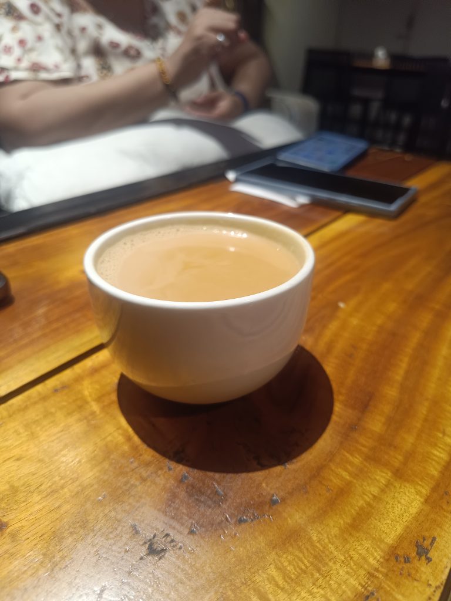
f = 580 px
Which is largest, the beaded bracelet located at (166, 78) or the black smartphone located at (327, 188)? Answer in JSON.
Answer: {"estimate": "black smartphone"}
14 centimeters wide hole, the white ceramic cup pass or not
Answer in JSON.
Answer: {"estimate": true}
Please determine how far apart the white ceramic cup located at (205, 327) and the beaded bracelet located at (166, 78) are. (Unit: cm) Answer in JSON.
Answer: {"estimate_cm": 49}
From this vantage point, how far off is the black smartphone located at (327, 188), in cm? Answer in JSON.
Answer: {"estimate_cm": 51}
